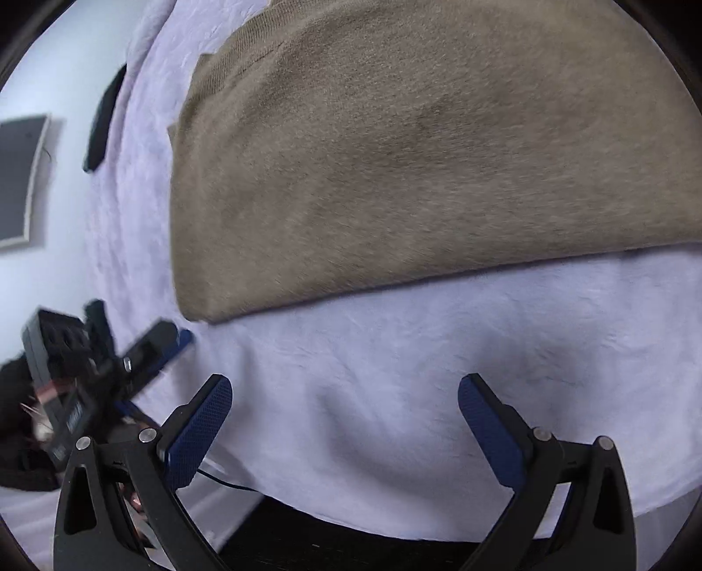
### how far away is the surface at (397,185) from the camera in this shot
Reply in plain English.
Its depth is about 4.7 in.

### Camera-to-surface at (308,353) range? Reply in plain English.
Somewhere near 6.4 in.

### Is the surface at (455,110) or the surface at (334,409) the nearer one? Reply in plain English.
It looks like the surface at (455,110) is nearer.

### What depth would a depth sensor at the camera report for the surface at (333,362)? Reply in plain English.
Roughly 6.1 in from the viewpoint.

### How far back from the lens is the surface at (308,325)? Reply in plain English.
6.3 in.

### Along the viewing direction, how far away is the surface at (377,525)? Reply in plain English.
I'd say 6.1 in.

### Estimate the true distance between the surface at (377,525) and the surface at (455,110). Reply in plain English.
Approximately 10.8 in.

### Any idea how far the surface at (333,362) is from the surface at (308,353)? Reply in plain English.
~0.7 in

